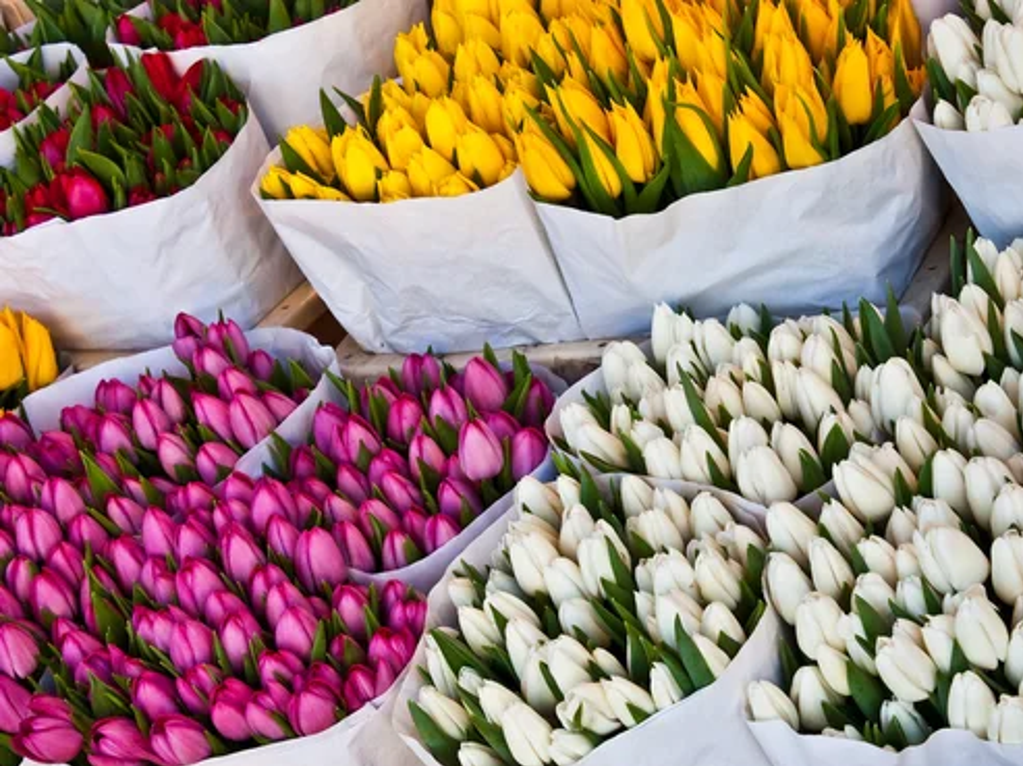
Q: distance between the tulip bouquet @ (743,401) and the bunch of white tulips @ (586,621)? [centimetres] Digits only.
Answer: 25
